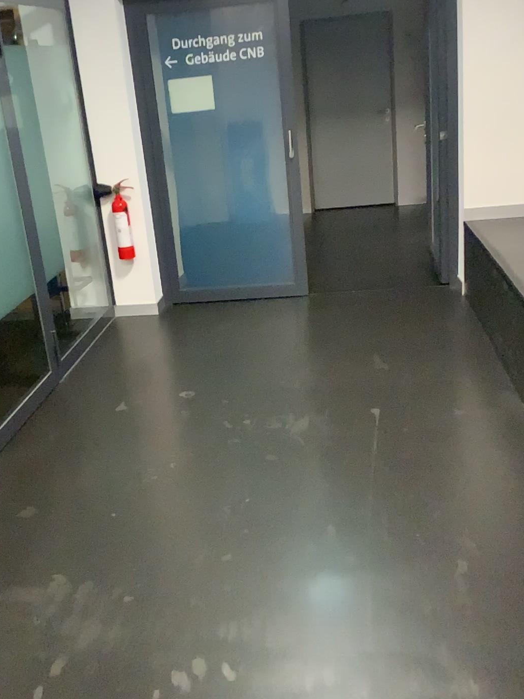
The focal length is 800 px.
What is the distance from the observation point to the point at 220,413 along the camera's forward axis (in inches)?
151

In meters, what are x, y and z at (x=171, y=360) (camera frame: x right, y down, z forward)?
(-0.52, 0.06, 4.57)

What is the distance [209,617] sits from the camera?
2432 mm

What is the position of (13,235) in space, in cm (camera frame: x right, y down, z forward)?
(-126, -58, 400)

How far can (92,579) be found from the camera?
2.66 meters

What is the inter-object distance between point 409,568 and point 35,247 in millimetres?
2645

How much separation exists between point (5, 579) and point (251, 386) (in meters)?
1.73

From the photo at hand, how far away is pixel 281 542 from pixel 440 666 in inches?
29.6

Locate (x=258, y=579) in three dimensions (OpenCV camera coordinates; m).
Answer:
(-0.01, 0.73, 2.59)

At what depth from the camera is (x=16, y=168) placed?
13.2ft

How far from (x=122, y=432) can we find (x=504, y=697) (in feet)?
7.05

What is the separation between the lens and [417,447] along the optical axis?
131 inches

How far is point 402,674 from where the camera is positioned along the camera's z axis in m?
2.16

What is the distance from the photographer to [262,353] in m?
4.56

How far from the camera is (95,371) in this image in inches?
176

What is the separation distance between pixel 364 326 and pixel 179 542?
2334 mm

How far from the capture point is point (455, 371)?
403 centimetres
